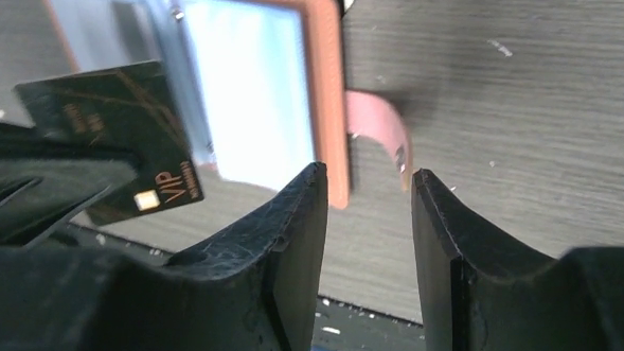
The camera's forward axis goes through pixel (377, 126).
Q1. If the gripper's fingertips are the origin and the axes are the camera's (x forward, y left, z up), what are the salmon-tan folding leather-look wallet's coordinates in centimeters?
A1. (4.2, 5.4, 5.3)

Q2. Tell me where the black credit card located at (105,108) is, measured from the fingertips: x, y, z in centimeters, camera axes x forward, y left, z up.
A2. (4.3, 11.2, 2.5)

